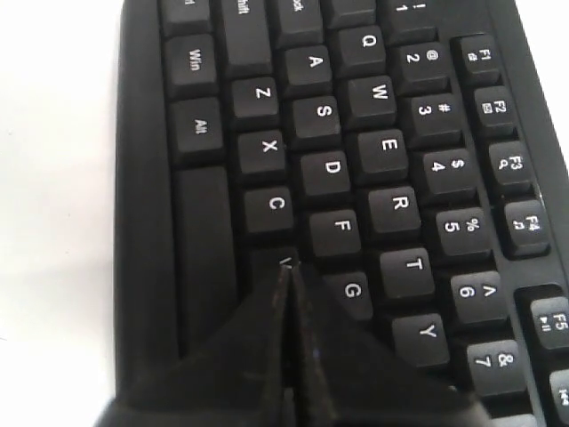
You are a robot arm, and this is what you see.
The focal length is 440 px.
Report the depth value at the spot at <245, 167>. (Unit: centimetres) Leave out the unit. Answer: 13.8
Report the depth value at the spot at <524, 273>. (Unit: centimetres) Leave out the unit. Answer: 13.2
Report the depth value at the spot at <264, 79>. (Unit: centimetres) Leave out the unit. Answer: 14.5
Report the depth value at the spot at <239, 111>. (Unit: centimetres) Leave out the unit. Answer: 14.3
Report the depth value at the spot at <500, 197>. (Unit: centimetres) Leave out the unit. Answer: 13.6
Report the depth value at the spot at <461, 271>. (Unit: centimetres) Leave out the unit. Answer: 13.0
